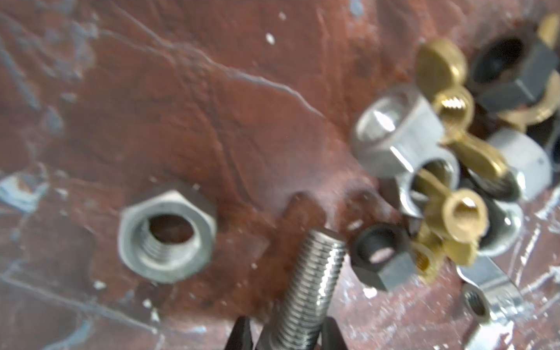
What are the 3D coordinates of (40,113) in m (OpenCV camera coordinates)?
(-0.059, -0.014, 0.069)

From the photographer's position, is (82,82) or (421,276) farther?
(421,276)

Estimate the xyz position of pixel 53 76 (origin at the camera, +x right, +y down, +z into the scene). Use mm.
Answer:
(-55, -22, 68)

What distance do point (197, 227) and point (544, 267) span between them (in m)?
0.184

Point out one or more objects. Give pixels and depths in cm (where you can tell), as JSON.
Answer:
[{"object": "silver bolt", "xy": [306, 304], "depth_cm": 8.2}, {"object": "black nut", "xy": [379, 257]}, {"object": "grey hex nut", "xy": [166, 233], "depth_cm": 8.4}]

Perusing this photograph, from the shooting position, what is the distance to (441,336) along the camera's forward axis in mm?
133

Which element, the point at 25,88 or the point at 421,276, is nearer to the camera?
the point at 25,88

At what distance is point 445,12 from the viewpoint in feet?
0.274

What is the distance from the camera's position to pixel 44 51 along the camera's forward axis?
0.216 feet

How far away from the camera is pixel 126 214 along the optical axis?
0.230 ft

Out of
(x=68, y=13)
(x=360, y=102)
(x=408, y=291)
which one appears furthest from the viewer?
(x=408, y=291)

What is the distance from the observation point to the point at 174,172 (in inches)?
3.15

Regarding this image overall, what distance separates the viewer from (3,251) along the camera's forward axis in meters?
0.076

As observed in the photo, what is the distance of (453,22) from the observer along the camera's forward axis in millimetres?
85

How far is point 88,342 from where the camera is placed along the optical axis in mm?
90

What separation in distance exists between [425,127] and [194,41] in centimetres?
6.4

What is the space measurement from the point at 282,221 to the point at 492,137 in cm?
7.7

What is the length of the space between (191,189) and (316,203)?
0.042 m
